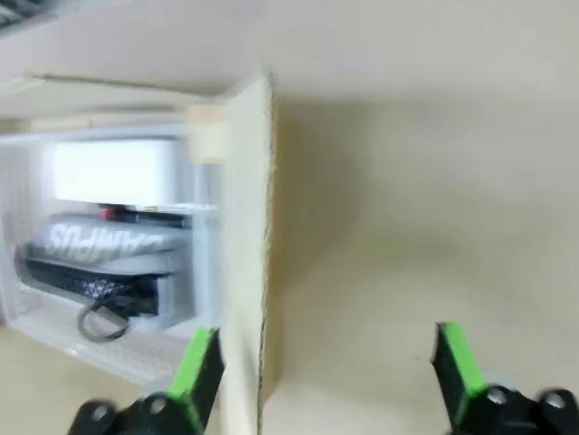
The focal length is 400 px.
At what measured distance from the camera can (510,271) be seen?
0.275 meters

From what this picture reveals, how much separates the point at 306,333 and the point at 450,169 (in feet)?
0.612

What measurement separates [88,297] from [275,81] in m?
0.247

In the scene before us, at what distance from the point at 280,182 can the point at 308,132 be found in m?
0.048

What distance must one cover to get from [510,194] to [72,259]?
0.378 meters

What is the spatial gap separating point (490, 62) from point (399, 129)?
0.292 feet

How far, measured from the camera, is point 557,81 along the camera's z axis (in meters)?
0.241

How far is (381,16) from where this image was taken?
0.281 metres

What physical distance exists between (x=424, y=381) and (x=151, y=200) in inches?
10.78

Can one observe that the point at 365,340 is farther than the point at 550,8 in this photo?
Yes

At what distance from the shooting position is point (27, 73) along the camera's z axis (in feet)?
1.447

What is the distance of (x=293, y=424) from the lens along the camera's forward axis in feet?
1.207

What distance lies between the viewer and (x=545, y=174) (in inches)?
10.06

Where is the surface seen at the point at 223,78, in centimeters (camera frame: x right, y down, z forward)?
(-5.9, -12.3, 33.8)

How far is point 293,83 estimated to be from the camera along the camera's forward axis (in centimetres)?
31.5

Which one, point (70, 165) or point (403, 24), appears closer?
point (403, 24)

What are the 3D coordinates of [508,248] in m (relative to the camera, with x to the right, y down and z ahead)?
(0.167, 0.024, 0.273)

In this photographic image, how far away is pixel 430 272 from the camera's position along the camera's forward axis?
0.979 feet

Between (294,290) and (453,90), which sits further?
(294,290)

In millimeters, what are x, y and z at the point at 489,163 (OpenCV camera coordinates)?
(149, -40, 270)

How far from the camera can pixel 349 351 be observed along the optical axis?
33.4 centimetres
